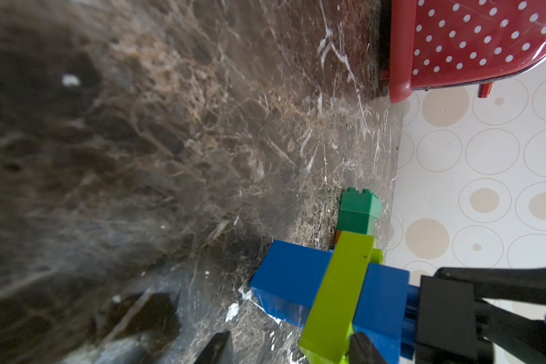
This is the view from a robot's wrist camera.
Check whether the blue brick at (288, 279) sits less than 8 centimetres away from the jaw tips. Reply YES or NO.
YES
